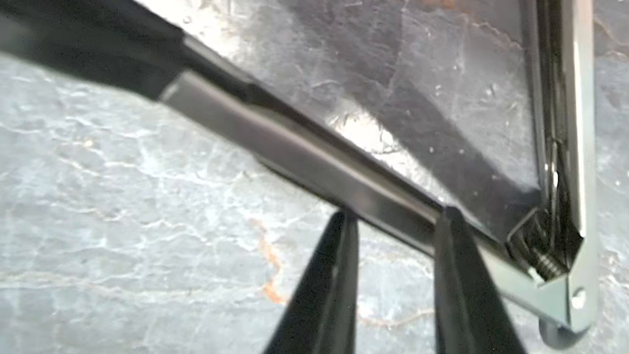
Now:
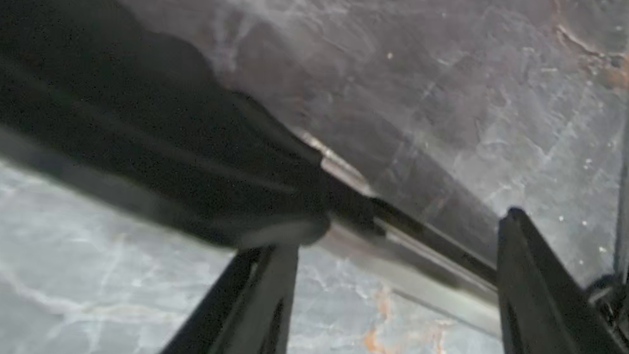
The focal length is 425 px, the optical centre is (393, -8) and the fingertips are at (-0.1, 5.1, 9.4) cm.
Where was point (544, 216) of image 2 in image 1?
[411, 149]
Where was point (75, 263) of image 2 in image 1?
out of view
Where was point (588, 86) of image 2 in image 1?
[404, 13]
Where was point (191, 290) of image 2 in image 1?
[83, 254]
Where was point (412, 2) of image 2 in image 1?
out of view
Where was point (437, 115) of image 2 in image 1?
[254, 67]
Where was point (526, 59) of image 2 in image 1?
out of view
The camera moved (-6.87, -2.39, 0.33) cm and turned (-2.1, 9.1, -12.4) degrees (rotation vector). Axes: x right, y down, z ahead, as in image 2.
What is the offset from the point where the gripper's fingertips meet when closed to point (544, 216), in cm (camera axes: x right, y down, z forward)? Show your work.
In image 1: (411, 149)
Lens distortion: small
Without the rotation = (411, 149) rotated by (2.1, -9.1, 12.4) degrees = (311, 126)
Parallax in x = 311 - 544 = -233 px
Pixels from centre = 311 - 393 = -82 px
Depth = (focal length * move right - pixels from centre * move ahead) / parallax = (425 * (-6.87) - (-82) * 0.33) / (-233) = (-2919.75 - (-27.06)) / (-233) = -2892.69 / (-233) = 12.4 cm
Right of the camera ≈ 4.4 cm
Down from the camera ≈ 6.1 cm
Offset = (right, down, depth) - fingertips = (4.4, 6.1, 12.4) - (-0.1, 5.1, 9.4) = (4.5, 1.0, 3.0) cm
Between the fingers? no
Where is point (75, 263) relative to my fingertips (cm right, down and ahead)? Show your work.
In image 1: out of view, so can't triangulate
Depth by eye ≈ 9.1 cm
Right of the camera ≈ -6.8 cm
Down from the camera ≈ 5.5 cm
Offset = (right, down, depth) - fingertips = (-6.8, 5.5, 9.1) - (-0.1, 5.1, 9.4) = (-6.7, 0.4, -0.3) cm
Between the fingers? no
